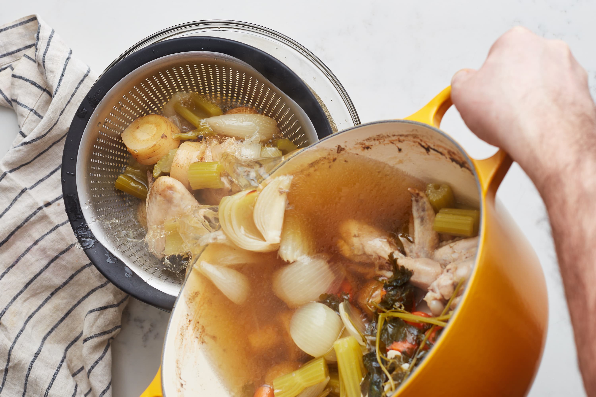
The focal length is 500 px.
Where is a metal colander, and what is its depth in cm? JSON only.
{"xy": [112, 156], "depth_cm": 49.1}
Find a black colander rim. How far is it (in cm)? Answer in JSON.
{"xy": [109, 81], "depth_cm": 44.2}
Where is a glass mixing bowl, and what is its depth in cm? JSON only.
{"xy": [277, 50], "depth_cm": 50.2}
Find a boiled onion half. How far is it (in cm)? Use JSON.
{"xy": [304, 281], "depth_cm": 36.7}
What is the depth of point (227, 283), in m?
0.372
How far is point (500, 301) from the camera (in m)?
0.270
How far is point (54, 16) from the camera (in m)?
0.544
